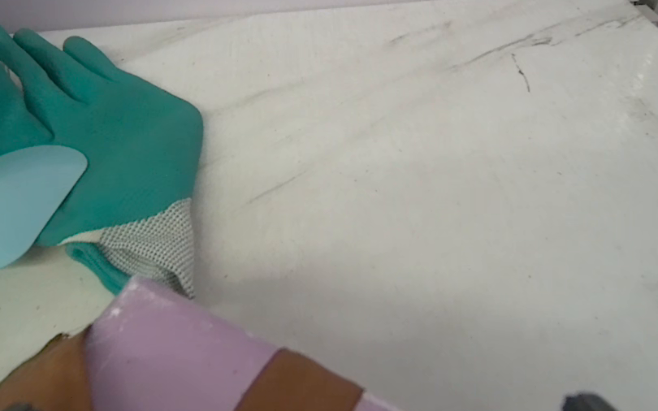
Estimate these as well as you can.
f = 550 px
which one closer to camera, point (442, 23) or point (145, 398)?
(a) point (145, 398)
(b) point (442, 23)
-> a
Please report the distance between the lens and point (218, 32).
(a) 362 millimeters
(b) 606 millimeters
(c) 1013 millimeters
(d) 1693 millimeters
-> a
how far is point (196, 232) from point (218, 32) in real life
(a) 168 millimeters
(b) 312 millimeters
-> a
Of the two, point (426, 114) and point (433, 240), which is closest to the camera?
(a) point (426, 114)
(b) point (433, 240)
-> b
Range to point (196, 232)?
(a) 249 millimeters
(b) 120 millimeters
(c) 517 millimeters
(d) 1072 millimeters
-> a
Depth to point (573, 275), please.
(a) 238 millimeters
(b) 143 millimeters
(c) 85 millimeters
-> a
